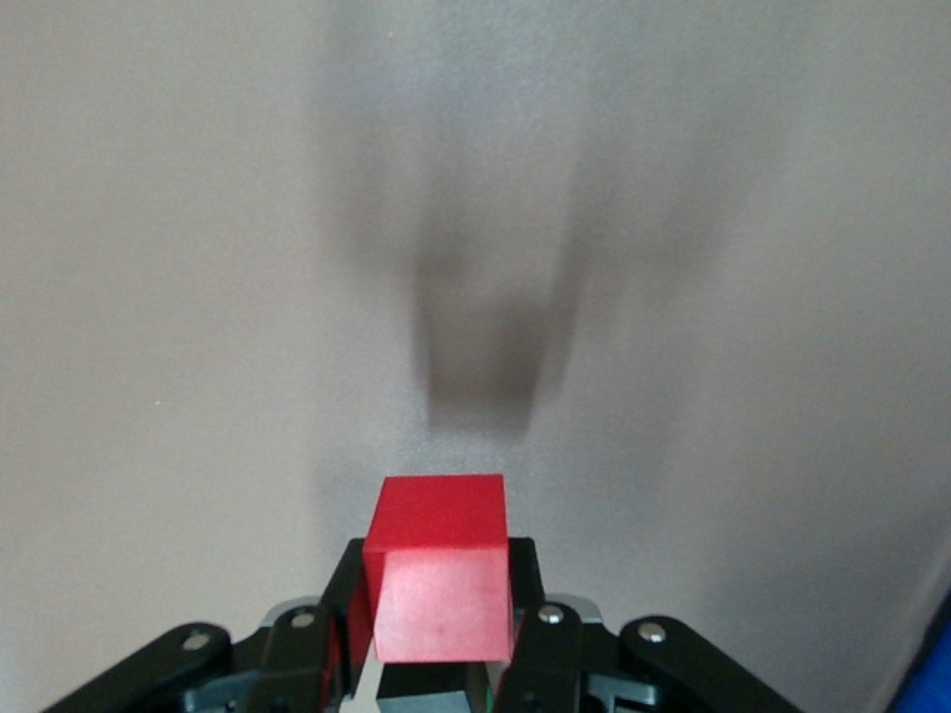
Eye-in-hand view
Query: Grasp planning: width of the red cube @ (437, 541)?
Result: 0.034 m.
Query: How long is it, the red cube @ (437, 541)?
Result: 0.048 m.
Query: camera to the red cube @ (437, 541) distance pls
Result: 0.141 m.
